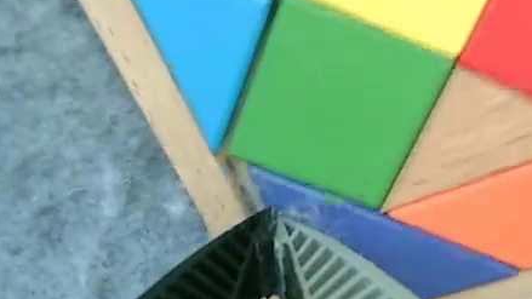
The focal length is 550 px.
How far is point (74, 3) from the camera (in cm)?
11.1
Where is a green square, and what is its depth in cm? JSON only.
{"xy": [342, 97], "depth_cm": 11.4}
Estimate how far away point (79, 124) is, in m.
0.122
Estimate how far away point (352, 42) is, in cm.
10.8
